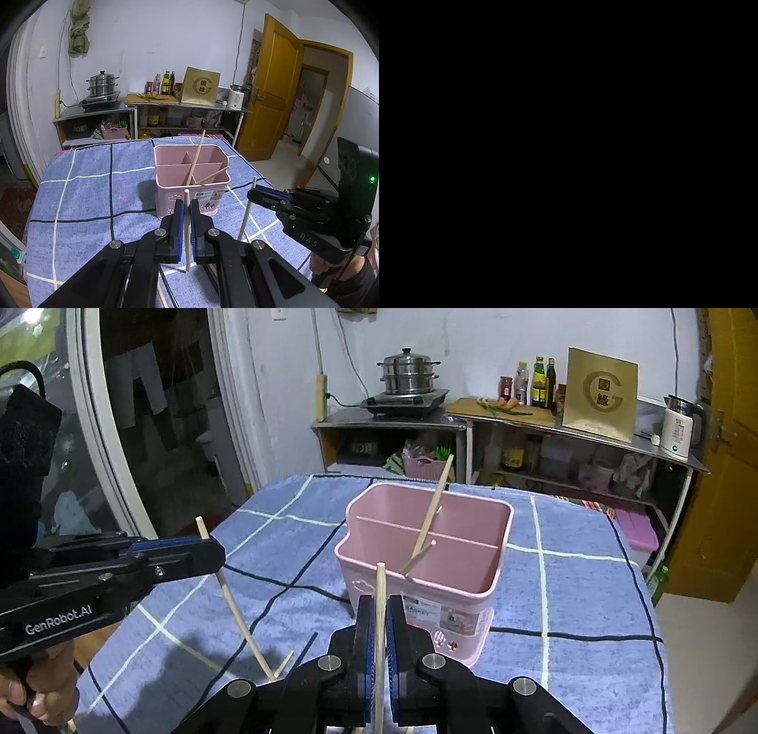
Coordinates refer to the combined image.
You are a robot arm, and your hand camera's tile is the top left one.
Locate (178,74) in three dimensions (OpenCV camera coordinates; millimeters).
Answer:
(-101, -964, 1325)

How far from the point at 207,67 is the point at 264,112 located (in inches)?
32.91

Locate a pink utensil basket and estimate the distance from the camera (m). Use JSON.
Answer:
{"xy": [192, 175], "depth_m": 0.294}

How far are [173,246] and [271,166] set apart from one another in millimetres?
2258

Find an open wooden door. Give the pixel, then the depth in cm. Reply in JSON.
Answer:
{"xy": [272, 95], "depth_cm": 134.2}

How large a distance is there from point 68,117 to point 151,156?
95.3 centimetres

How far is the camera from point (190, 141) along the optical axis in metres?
0.612

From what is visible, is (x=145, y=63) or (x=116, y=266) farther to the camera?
(x=145, y=63)

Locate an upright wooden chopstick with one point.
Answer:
(187, 237)

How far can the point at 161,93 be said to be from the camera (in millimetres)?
1371

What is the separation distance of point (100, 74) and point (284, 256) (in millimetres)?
1522

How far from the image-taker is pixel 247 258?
6.1 centimetres

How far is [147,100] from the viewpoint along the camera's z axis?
1030mm

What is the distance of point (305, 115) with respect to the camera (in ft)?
9.377

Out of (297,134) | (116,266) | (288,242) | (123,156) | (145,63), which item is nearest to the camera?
(116,266)

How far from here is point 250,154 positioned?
5.902 feet

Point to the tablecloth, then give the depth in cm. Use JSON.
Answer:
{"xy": [83, 201], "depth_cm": 29.8}

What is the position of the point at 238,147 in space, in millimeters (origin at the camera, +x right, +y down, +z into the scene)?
(594, -219, 1637)

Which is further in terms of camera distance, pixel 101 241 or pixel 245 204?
pixel 245 204

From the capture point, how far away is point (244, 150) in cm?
170.4

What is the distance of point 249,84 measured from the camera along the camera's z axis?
154.4 centimetres

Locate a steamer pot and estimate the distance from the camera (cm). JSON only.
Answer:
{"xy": [102, 83], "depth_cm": 90.5}
